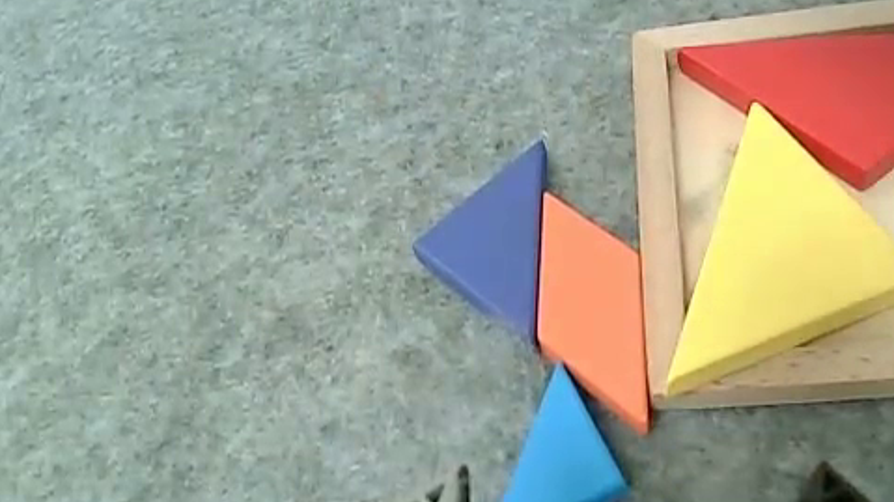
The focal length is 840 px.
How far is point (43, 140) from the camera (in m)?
0.279
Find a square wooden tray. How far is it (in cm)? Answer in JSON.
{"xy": [656, 215], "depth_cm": 21.7}
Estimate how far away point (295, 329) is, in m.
0.223
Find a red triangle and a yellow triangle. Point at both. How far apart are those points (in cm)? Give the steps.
Red triangle: at (863, 84), depth ≈ 22.4 cm
Yellow triangle: at (782, 262), depth ≈ 19.7 cm
Gap across the image ≈ 5.7 cm
Depth gap = 22.4 − 19.7 = 2.7 cm
Total distance = √(gap across the image² + depth gap²) = √(5.7² + 2.7²) = 6.3 cm
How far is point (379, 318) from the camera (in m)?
0.220
